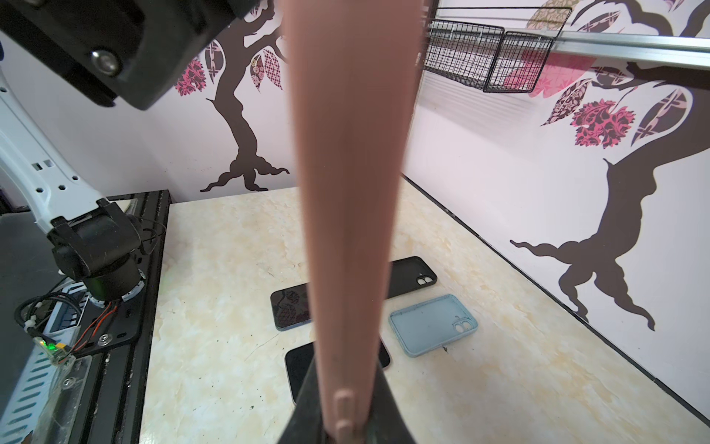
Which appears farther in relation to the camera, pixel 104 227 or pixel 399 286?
pixel 399 286

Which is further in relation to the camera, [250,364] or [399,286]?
[399,286]

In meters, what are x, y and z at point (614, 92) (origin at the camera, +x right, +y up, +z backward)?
(0.468, 0.192, -0.431)

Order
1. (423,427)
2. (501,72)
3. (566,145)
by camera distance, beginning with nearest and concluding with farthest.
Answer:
(423,427), (566,145), (501,72)

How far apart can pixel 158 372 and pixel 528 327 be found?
0.596 meters

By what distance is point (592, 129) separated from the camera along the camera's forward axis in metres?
0.463

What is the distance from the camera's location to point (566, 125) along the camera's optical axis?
0.496m

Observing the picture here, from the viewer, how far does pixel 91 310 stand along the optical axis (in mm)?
382

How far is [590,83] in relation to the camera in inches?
17.96

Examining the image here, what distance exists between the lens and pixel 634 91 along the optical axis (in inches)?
16.17

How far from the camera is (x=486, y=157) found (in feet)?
2.132

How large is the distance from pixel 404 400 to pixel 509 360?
0.195 meters

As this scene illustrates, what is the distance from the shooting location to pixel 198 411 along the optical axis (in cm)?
30.3

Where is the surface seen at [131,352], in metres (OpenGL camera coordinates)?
(-0.298, -0.185, -0.348)

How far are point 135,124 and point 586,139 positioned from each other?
948 mm

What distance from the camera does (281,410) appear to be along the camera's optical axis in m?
0.314

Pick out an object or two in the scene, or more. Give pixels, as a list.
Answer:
- soft pink silicone case [346, 154]
